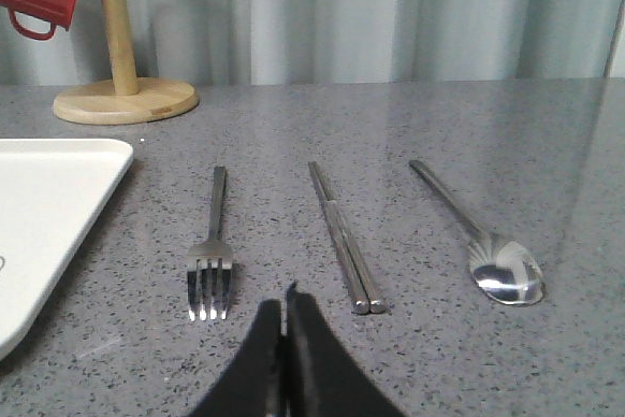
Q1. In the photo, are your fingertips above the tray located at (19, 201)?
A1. no

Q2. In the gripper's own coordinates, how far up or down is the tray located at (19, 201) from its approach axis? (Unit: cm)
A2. down by 6.3

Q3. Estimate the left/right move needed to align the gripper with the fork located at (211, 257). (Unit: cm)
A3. left by 3.9

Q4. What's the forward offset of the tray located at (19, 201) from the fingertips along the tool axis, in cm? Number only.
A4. 24.0

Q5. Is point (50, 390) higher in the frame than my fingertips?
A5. no

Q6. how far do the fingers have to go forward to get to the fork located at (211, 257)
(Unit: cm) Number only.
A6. 14.6

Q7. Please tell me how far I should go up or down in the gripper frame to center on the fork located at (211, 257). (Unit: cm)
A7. down by 5.7

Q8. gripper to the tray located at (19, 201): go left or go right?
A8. left

